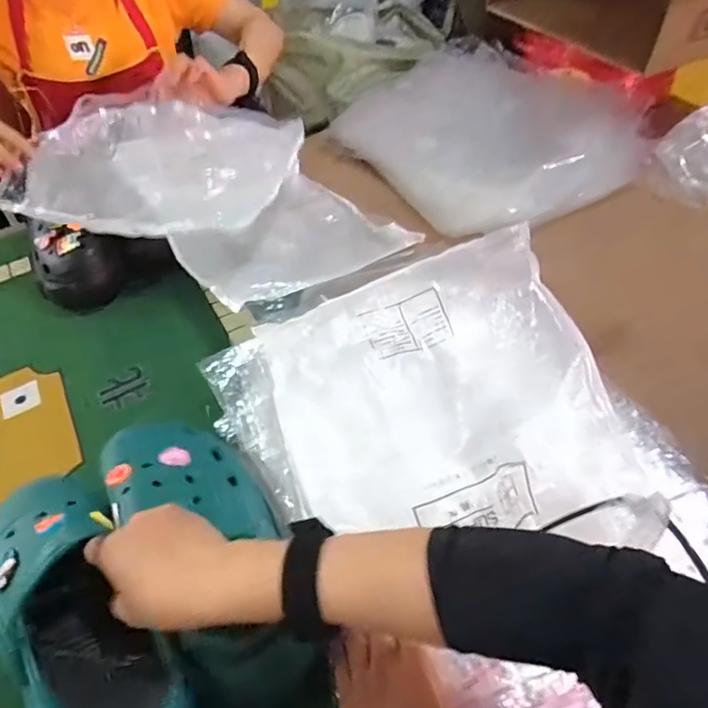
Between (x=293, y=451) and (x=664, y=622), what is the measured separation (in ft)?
1.035

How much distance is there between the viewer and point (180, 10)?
2.996ft

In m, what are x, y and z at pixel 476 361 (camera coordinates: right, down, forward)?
(0.110, 0.008, 0.508)

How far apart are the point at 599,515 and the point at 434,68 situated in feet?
2.716

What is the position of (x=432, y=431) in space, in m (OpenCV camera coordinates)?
(0.070, 0.071, 0.507)

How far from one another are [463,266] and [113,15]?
723 mm

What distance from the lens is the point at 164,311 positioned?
0.718m

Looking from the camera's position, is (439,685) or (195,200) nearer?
(439,685)

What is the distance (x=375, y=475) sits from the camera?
1.627 ft

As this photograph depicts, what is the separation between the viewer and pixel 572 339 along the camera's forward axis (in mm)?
459

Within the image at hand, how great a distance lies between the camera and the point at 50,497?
1.559 ft

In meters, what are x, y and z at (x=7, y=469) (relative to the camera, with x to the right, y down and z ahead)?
(-0.373, 0.125, 0.595)

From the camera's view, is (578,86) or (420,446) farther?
(578,86)

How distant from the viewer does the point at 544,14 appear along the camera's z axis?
912mm

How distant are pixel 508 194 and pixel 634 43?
0.854 feet

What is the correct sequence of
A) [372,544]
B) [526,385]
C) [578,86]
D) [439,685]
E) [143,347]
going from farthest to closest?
[578,86]
[143,347]
[526,385]
[439,685]
[372,544]

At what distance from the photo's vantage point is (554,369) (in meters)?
0.469

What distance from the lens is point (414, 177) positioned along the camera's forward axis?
85.5 centimetres

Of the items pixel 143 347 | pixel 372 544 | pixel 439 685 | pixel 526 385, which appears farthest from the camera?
pixel 143 347

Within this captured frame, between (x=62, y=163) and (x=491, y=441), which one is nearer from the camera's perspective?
(x=491, y=441)

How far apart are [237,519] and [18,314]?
0.470 metres

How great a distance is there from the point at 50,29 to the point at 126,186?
0.319m

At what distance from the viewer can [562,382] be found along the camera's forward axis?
464mm
